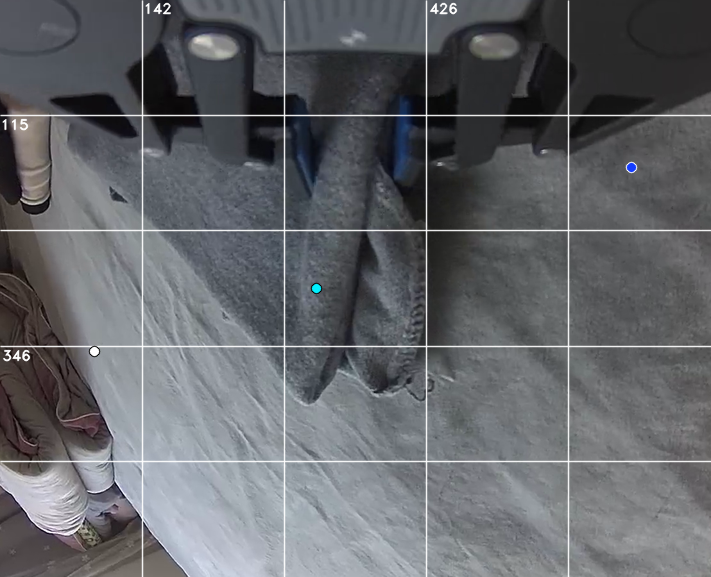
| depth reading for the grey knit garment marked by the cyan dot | 17.1 centimeters. |
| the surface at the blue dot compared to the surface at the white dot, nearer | The surface at the blue dot. |
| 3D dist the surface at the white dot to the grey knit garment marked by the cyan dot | 58.7 centimeters. |
